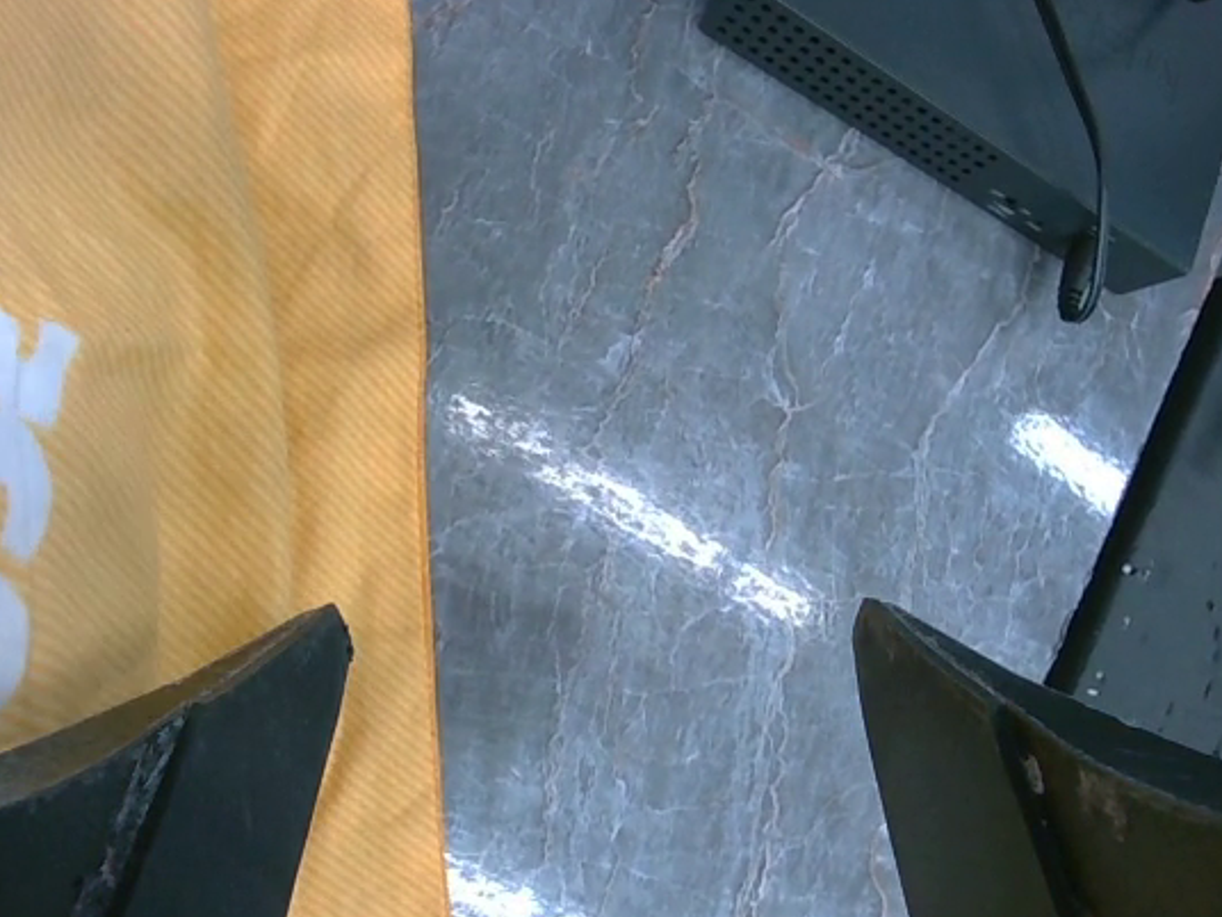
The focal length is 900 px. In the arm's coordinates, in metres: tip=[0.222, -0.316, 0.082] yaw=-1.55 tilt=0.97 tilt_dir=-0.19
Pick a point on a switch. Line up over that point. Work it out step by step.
Switch: pixel (960, 71)
Where the gripper would land: (514, 610)
Error right in the picture ~ 0.115 m
Error up in the picture ~ 0.143 m
Picture right, in the arm's axes = (cos(yaw), sin(yaw)) = (cos(-1.55), sin(-1.55)) = (0.021, -1.000)
Picture up, in the arm's axes = (-sin(yaw), cos(yaw)) = (1.000, 0.021)
Move = error right * picture right + error up * picture up = 0.115 * (0.021, -1.000) + 0.143 * (1.000, 0.021) = (0.145, -0.112) m
New position = tip + move = (0.222, -0.316) + (0.145, -0.112) = (0.367, -0.428) m
Length of the move = sqrt(0.145**2 + (-0.112)**2) = 0.183 m
Lined up to begin with (within 0.02 m)? 0.183 >= 0.02, so no
